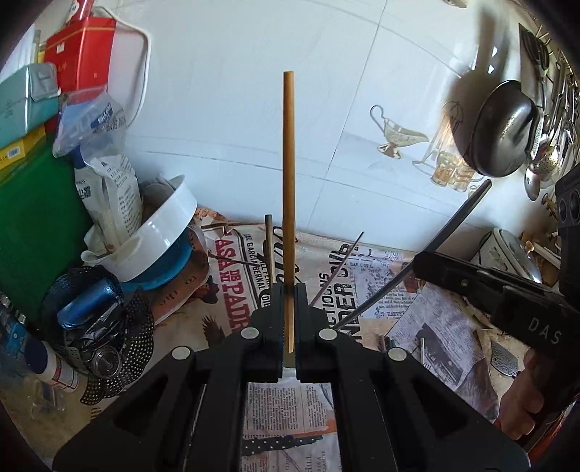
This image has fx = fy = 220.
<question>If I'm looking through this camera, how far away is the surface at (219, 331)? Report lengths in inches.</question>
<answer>12.1 inches</answer>
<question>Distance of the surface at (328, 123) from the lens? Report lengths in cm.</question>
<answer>31.9 centimeters</answer>
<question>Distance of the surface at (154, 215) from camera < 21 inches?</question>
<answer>yep</answer>
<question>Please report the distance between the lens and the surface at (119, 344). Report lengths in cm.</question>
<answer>20.5 centimeters</answer>
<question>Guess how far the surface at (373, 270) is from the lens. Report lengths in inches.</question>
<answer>19.6 inches</answer>
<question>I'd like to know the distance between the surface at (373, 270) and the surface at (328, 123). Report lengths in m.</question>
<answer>0.344 meters</answer>
